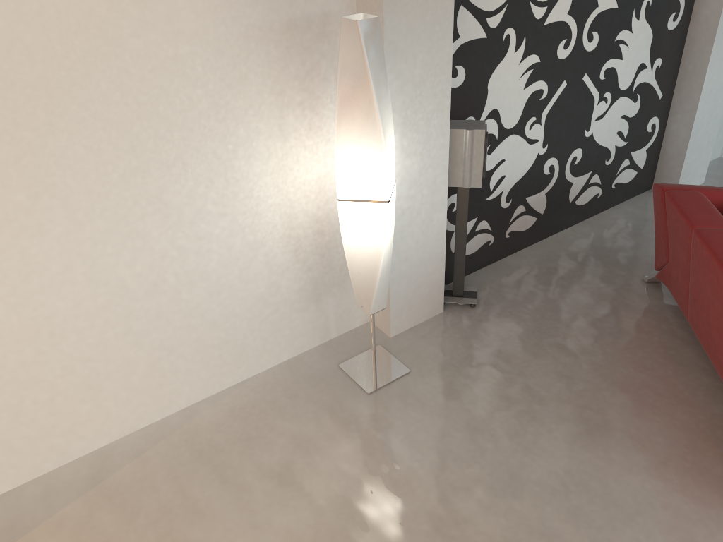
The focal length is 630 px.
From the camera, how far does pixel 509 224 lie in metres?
4.11

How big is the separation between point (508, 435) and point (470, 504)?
44 cm

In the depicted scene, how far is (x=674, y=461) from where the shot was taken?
9.05 feet

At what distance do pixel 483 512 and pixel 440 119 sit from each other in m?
1.81

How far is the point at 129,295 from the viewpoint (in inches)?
107

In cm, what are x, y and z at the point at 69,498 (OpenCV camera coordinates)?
(-127, 99, 273)

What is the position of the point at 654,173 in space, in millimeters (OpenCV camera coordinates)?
(2310, -766, 4941)

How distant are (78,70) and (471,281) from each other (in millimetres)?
2594

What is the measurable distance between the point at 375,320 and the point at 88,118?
1.92 meters

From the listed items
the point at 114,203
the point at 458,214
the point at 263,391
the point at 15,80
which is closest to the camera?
the point at 15,80

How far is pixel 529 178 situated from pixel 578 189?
60 centimetres

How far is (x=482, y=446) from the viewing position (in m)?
2.87

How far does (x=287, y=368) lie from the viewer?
3380 millimetres

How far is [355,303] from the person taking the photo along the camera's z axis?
3.57 m

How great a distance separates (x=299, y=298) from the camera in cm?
330

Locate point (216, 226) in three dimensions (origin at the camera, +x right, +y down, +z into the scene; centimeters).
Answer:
(-65, -20, 282)

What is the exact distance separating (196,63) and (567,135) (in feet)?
8.38

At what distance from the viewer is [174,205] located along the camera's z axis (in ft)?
8.73

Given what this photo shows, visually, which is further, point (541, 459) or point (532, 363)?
point (532, 363)

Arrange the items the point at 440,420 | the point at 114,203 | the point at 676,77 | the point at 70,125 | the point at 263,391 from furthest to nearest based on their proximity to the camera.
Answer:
the point at 676,77 > the point at 263,391 > the point at 440,420 > the point at 114,203 > the point at 70,125

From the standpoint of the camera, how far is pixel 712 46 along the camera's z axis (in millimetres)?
4269

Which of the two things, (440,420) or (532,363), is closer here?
(440,420)

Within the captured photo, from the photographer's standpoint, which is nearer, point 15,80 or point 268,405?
point 15,80
